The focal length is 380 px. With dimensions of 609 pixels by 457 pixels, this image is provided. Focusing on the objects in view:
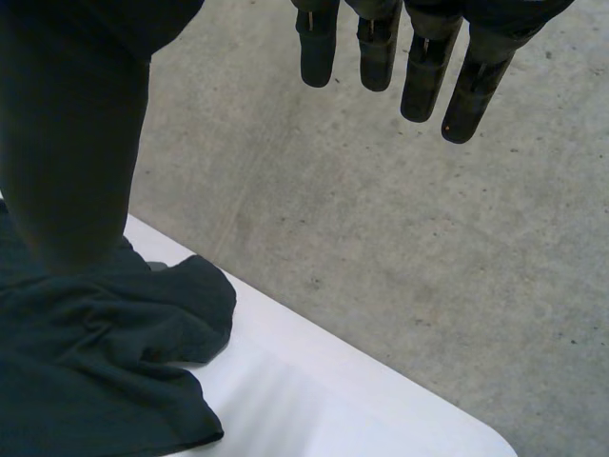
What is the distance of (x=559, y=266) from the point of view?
2.039 ft

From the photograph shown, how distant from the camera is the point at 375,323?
28.11 inches

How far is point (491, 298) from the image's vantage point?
0.656 metres

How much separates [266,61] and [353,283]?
0.448 metres

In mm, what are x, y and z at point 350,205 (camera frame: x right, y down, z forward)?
(92, -38, 697)

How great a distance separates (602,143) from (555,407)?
0.454 metres

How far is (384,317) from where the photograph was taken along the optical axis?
708mm

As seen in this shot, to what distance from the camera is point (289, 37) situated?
68.4 cm

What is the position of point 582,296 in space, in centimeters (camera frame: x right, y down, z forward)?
(46.9, 11.9, 61.8)

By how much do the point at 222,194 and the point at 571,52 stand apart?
25.24 inches

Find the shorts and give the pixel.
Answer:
(96, 353)

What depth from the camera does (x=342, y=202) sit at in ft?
2.298

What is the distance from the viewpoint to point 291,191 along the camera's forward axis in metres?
0.722

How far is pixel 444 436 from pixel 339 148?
524mm

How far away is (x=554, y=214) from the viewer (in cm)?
61.3
